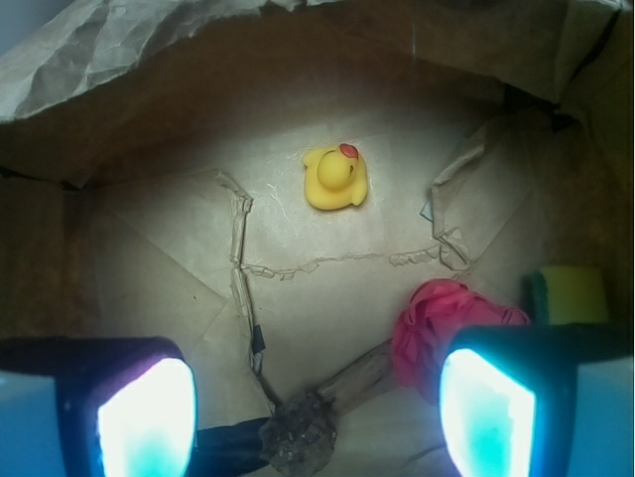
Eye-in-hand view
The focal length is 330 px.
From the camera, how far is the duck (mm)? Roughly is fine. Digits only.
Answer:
154
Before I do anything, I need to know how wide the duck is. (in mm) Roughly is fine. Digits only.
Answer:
31
